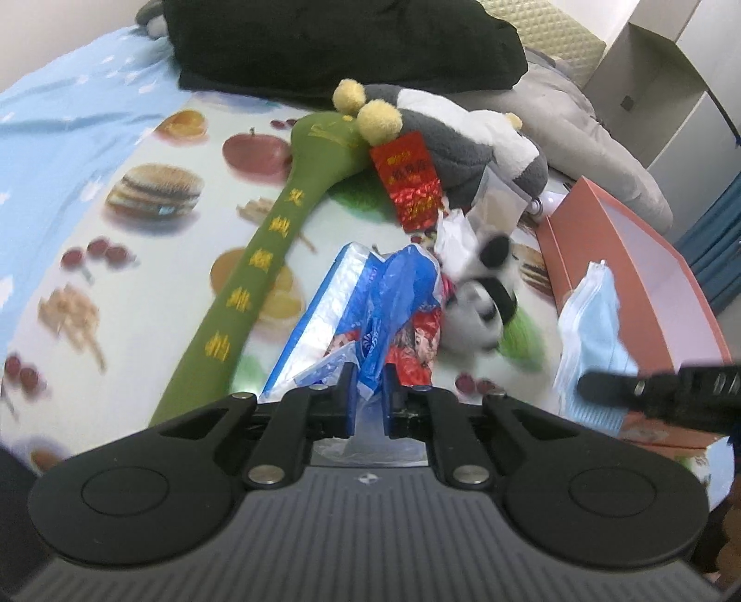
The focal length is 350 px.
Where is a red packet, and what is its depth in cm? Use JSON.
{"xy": [410, 181], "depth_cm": 34.4}
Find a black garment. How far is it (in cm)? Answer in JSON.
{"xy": [334, 41], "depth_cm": 41.0}
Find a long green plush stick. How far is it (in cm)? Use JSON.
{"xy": [263, 277], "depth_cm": 23.4}
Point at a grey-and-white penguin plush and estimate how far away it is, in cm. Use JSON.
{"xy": [463, 134], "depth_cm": 34.9}
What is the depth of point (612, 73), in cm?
136.3
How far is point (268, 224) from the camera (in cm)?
25.8
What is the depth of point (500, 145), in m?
0.401
